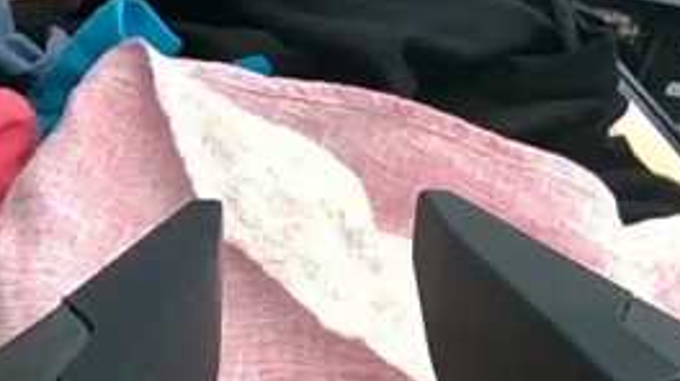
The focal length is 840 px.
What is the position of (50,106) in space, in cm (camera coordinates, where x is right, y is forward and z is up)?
(-12.0, 33.4, 3.4)

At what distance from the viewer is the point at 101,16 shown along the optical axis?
0.329 metres

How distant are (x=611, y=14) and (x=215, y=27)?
1.834 ft

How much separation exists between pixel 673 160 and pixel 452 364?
1.696ft

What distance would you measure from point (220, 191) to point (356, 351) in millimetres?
62

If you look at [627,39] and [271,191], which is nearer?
[271,191]

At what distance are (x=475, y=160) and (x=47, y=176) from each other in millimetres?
147

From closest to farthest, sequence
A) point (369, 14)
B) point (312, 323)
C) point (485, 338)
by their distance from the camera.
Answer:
point (485, 338), point (312, 323), point (369, 14)

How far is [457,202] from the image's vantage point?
0.339 ft

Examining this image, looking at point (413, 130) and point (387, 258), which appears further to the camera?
point (413, 130)

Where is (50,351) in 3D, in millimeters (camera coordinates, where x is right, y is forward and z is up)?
(-22, 64, -12)

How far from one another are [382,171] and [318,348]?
9.0cm

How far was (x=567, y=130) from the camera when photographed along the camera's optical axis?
45.0cm

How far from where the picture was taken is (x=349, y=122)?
32.2 cm

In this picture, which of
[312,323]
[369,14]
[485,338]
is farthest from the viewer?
[369,14]

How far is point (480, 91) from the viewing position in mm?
432

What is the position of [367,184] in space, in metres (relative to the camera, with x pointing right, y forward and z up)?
(0.009, 0.304, 0.003)

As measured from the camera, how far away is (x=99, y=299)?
0.074 m

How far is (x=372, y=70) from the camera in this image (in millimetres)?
360

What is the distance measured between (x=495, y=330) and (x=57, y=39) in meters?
0.325

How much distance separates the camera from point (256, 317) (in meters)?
0.234

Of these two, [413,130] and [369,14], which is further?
[369,14]

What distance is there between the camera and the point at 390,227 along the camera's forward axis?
0.966 ft
